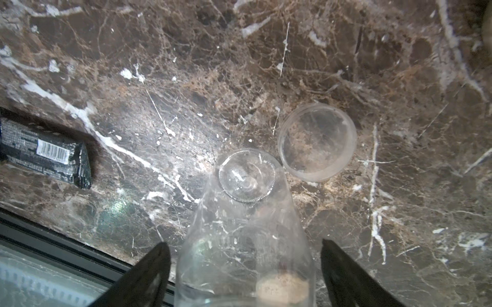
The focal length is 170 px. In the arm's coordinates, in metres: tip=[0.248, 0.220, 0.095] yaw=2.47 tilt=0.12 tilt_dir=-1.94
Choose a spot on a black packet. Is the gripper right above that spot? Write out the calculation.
Black packet: at (44, 151)
Going straight down, the gripper lands at: (249, 174)
Offset right in the picture ≈ -0.189 m
Offset up in the picture ≈ 0.026 m
Picture right, in the arm's axes = (cos(yaw), sin(yaw)) = (cos(2.47), sin(2.47)) = (-0.783, 0.622)
Picture up, in the arm's axes = (-sin(yaw), cos(yaw)) = (-0.622, -0.783)
Move = offset right · picture right + offset up · picture up = -0.189 · (-0.783, 0.622) + 0.026 · (-0.622, -0.783) = (0.132, -0.138) m
Target = tip + move = (0.248, 0.220) + (0.132, -0.138) = (0.380, 0.082) m
Length of the move = √(0.132² + (-0.138)²) = 0.191 m
Lined up (within 0.02 m)? 0.191 ≥ 0.02, so no
